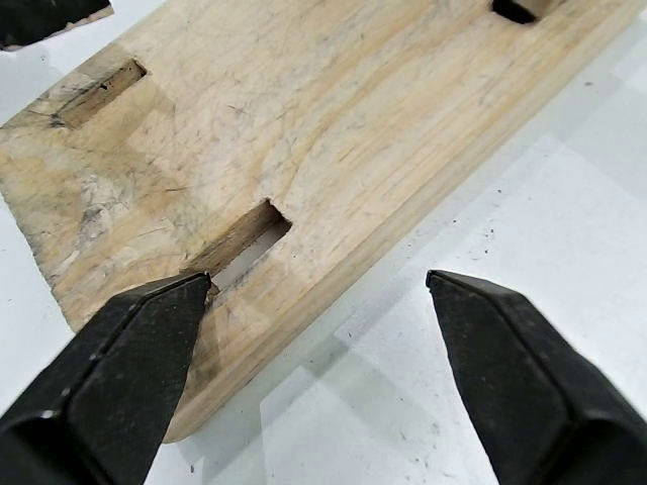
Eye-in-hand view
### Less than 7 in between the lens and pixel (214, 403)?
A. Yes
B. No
A.

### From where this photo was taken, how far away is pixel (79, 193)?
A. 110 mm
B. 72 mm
A.

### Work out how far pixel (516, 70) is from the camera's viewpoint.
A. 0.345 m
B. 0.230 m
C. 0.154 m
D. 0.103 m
D.

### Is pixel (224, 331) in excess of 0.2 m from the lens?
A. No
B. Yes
A.

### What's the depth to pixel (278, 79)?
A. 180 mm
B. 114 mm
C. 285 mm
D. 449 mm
B.

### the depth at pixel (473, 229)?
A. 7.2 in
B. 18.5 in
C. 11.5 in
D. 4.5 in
D.

